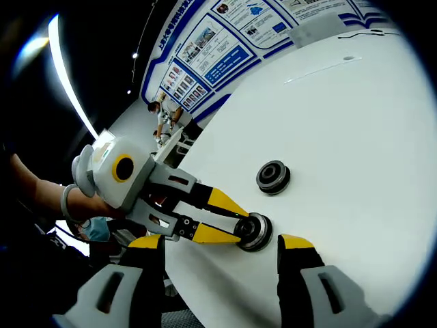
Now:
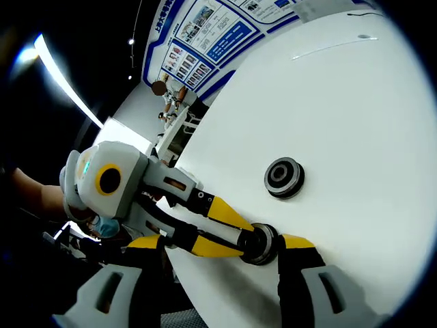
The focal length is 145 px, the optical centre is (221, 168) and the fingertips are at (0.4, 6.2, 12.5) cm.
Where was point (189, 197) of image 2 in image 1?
[191, 189]
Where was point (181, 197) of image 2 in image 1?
[184, 190]
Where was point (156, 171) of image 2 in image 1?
[161, 171]
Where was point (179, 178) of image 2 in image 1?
[182, 176]
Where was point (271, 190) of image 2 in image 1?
[261, 186]
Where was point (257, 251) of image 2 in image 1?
[253, 236]
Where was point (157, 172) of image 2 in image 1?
[162, 172]
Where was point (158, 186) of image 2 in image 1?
[163, 183]
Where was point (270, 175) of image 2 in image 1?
[261, 174]
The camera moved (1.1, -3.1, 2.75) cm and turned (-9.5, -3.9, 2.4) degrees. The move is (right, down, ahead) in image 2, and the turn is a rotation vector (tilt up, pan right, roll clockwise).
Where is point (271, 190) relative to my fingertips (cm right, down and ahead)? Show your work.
Match in image 1: (261, 186)
Lens distortion: small
Corrected for the turn = (261, 186) rotated by (9.5, 3.9, -2.4) degrees = (272, 160)
Parallax in y = 160 - 190 = -30 px
Pixels from centre = 160 - 168 = -8 px
Depth = (focal length * move down - pixels from centre * move ahead) / parallax = (145 * (-3.1) - (-8) * 2.75) / (-30) = (-449.5 - (-22)) / (-30) = -427.5 / (-30) = 14.2 cm
Right of the camera: about 5.2 cm
Down from the camera: about 2.2 cm
Offset = (right, down, depth) - fingertips = (5.2, 2.2, 14.2) - (0.4, 6.2, 12.5) = (4.8, -4.0, 1.7) cm
If I closed now, would that point be between the fingertips? no
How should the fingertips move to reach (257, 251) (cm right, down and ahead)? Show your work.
Match in image 1: (253, 236)
Lens distortion: too large to triangulate
Depth: about 11.1 cm
Right of the camera: about 3.3 cm
Down from the camera: about 7.3 cm
Offset = (right, down, depth) - fingertips = (3.3, 7.3, 11.1) - (0.4, 6.2, 12.5) = (2.9, 1.1, -1.4) cm
If I closed now, would that point be between the fingertips? maybe
